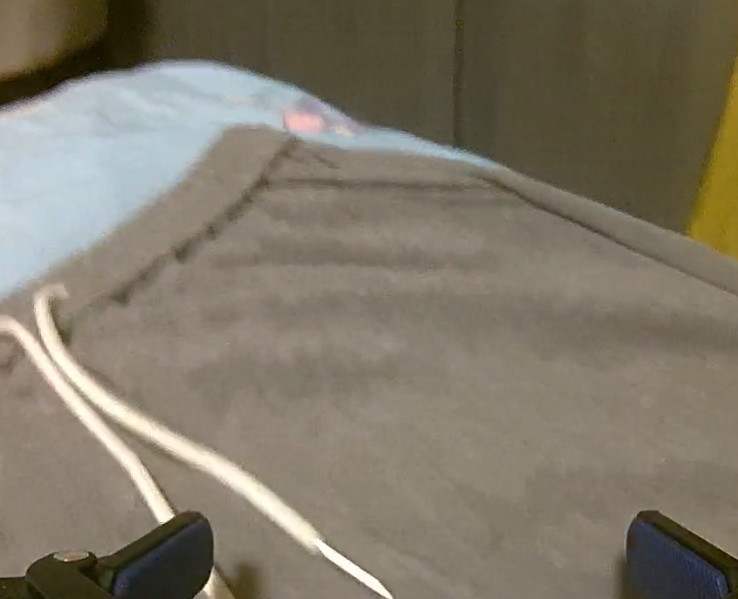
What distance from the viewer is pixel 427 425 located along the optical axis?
0.683ft

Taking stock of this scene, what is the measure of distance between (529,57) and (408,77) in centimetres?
23.7

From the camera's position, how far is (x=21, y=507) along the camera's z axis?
182 millimetres

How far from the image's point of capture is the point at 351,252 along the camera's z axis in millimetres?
272

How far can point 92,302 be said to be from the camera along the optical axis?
24.7cm

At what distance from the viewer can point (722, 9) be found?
0.830 m

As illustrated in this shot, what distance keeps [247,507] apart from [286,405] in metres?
0.040

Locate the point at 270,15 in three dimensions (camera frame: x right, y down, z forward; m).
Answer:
(-0.202, -0.575, 1.227)

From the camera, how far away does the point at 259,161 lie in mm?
305

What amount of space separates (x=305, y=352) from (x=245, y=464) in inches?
1.87

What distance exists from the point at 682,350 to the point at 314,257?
6.10 inches

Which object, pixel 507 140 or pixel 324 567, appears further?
pixel 507 140

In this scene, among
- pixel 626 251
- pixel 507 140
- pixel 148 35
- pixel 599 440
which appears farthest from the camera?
pixel 148 35

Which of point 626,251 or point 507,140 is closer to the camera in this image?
point 626,251

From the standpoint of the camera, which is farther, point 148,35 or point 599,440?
point 148,35

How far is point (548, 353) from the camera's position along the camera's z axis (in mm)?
236

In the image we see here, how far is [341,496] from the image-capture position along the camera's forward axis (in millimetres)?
187

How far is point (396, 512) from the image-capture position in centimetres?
18.3

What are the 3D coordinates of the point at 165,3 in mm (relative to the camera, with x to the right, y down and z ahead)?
(-464, -679, 1332)

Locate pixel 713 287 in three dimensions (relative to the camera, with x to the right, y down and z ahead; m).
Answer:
(0.159, -0.009, 0.276)

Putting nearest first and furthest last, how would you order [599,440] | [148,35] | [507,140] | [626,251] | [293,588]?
1. [293,588]
2. [599,440]
3. [626,251]
4. [507,140]
5. [148,35]

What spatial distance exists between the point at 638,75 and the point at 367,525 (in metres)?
0.993

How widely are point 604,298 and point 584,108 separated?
2.915 feet
